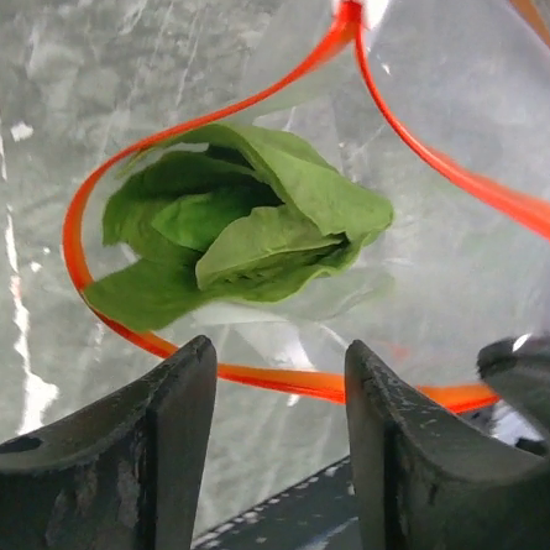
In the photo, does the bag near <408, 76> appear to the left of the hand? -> no
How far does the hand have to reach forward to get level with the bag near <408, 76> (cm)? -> About 29.1cm.
